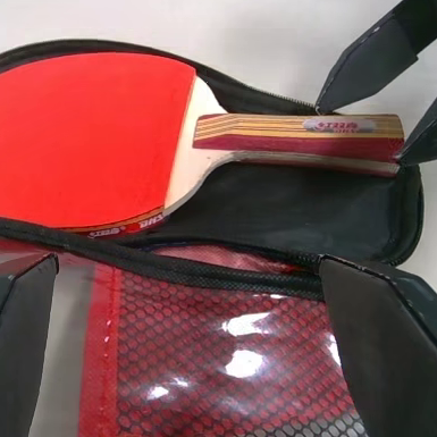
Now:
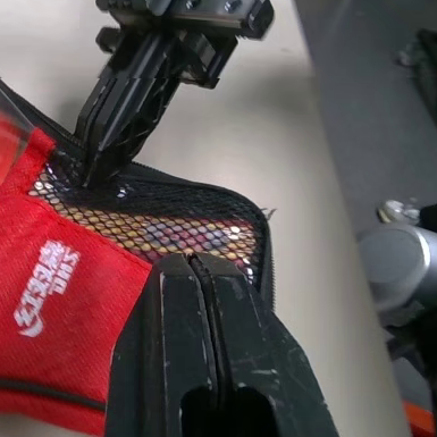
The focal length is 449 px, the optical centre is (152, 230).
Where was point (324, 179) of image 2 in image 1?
out of view
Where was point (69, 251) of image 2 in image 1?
hidden
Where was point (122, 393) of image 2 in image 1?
on the gripper
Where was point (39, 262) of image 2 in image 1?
hidden
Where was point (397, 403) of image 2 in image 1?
out of view
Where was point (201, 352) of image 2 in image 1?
on the gripper
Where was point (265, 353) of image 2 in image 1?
on the gripper
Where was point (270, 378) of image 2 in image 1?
on the gripper
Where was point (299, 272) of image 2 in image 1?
out of view
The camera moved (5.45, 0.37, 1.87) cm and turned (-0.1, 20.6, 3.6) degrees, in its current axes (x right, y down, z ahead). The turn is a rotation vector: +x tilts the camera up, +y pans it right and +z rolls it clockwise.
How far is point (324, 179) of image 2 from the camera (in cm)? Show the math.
Same point in image 1: out of view, so can't triangulate
Estimated depth ≈ 26.6 cm
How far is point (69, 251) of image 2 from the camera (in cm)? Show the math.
Same point in image 1: hidden, so can't triangulate
Estimated depth ≈ 17.2 cm
